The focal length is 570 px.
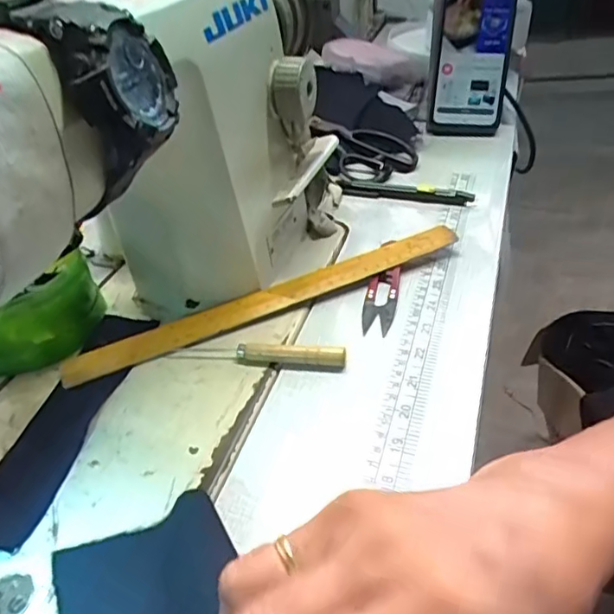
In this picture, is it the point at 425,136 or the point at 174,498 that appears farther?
the point at 425,136

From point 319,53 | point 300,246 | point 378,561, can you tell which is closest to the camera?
point 378,561

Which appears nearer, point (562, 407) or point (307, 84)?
point (307, 84)

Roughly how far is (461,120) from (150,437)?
19.22 inches

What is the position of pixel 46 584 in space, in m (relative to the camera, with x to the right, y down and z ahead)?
(-0.124, 0.131, 0.268)

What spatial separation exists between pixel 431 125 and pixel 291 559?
56.5cm

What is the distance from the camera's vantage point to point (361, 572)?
0.14m

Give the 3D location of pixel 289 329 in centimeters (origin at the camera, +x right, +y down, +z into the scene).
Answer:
(-1.2, 1.6, 39.8)

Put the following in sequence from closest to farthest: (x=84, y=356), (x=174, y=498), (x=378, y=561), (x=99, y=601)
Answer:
(x=378, y=561) < (x=99, y=601) < (x=174, y=498) < (x=84, y=356)

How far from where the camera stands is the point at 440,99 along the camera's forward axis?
25.41 inches

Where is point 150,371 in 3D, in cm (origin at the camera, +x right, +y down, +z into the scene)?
(-10.4, 4.3, 37.7)

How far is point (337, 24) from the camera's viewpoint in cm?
85.6

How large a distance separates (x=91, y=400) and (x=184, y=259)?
0.11m

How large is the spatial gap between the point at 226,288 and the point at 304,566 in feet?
0.91

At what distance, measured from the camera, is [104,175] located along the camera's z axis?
264 millimetres

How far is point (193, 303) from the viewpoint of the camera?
1.365 feet

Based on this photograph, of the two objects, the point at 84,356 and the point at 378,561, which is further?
the point at 84,356

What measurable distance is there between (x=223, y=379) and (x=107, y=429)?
76 millimetres

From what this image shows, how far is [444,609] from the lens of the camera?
133 mm

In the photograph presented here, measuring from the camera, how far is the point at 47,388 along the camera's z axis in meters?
0.37

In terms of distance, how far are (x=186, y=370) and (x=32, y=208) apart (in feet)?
0.59

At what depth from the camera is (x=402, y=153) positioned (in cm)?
58.7

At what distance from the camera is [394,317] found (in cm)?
39.6
